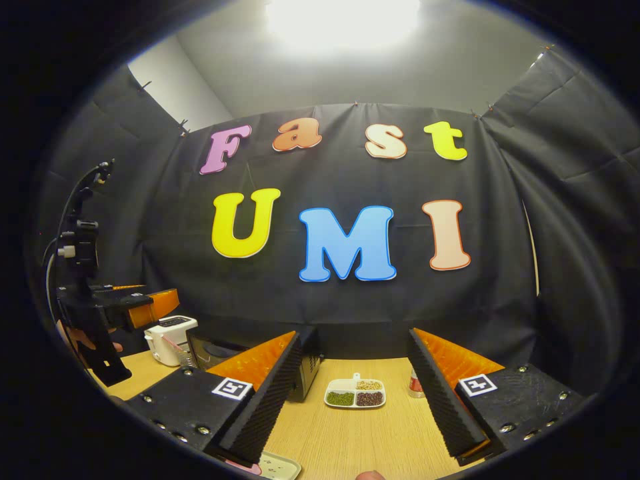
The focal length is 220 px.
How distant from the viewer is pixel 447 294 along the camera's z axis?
629mm

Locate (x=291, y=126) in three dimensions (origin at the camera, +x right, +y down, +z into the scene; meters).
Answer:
(-0.171, -0.660, 0.954)

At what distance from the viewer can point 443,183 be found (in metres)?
0.726

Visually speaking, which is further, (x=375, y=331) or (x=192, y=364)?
(x=375, y=331)

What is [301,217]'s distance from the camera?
0.793 meters

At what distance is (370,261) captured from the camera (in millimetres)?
706

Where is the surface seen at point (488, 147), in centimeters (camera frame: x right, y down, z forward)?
(78.4, -52.5, 69.7)

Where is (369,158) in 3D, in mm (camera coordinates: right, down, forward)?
(196, -388, 814)

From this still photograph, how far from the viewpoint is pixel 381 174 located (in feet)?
2.574

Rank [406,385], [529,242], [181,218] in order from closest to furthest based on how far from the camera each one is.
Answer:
[406,385] < [529,242] < [181,218]

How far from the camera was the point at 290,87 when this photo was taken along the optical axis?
5.324ft

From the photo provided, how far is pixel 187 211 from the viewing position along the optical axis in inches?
34.84

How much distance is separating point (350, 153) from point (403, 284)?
25.10 inches

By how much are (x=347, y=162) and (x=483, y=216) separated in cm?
61.4

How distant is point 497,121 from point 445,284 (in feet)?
3.277

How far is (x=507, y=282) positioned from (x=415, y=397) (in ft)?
1.944

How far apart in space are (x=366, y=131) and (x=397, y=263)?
27.39 inches

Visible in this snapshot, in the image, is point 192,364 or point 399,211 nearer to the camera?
point 192,364

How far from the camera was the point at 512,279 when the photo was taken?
557 mm

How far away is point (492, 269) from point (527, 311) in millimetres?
284

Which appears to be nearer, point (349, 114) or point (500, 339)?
point (500, 339)

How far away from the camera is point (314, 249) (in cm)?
75.1

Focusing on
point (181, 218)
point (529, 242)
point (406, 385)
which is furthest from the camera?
point (181, 218)
